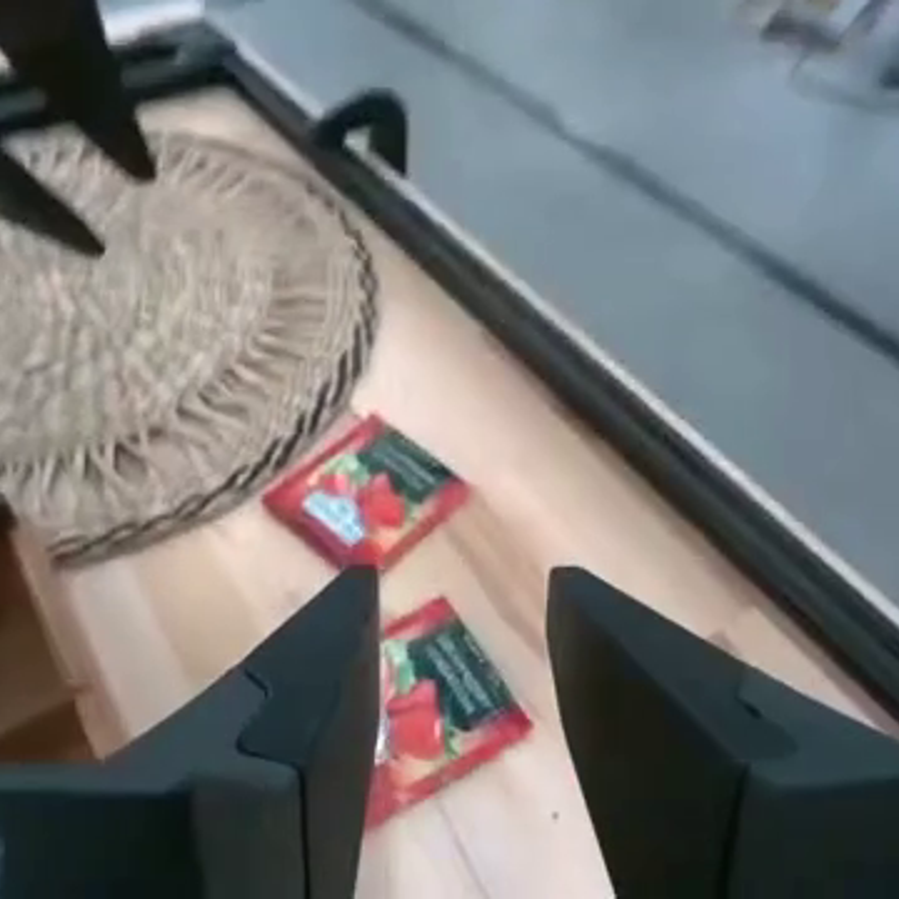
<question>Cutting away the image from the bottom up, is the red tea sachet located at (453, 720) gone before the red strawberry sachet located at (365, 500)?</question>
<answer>yes</answer>
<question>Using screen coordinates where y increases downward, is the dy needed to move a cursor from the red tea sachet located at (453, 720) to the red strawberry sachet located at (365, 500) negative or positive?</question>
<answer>negative</answer>
